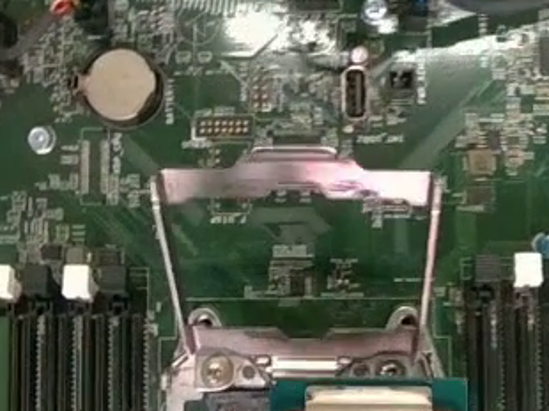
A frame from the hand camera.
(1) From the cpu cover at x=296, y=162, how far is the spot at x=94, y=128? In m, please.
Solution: 0.058 metres
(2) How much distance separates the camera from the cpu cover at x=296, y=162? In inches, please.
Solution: Looks like 7.7 inches.
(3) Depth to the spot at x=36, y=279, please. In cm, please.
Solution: 18.2 centimetres or so.
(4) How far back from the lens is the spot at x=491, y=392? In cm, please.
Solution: Somewhere near 18.3 centimetres.
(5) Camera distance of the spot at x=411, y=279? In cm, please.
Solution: Depth: 19.1 centimetres.
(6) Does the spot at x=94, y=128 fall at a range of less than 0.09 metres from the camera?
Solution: No
